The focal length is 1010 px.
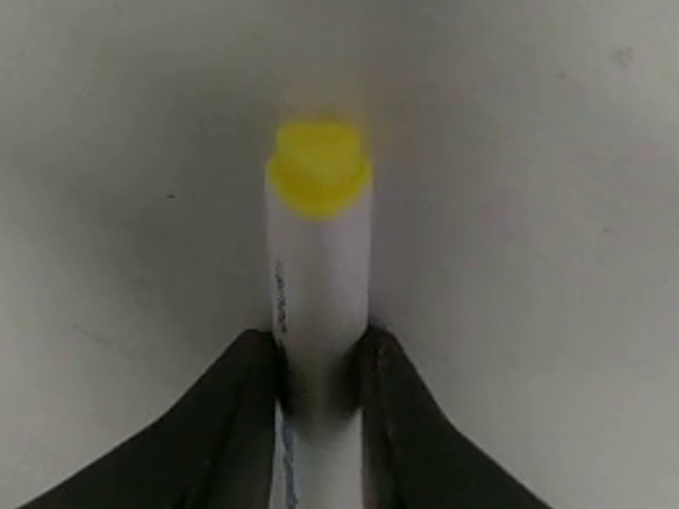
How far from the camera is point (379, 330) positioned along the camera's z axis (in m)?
0.141

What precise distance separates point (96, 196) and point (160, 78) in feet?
0.067

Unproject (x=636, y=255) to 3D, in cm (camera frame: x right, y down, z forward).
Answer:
(3.9, 0.0, 13.2)

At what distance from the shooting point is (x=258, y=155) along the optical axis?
0.126 m

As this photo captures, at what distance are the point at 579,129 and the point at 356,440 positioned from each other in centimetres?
5.8

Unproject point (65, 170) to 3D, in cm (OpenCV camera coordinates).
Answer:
(-3.5, -1.1, 12.9)

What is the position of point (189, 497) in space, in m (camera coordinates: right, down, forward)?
(-0.013, 0.021, 0.088)

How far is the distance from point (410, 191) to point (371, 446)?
0.032 metres

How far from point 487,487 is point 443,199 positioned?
1.89 inches

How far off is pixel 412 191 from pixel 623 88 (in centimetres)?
2.9

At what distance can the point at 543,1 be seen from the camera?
0.360ft

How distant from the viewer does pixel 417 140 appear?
12.2cm

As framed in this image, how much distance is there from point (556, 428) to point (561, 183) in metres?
0.046

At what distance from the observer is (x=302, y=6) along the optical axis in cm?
11.2

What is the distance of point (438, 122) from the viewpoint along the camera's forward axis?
0.120 meters

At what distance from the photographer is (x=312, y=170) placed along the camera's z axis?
0.118m

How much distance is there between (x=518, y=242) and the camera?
0.432ft

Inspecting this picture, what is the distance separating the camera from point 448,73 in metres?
0.116
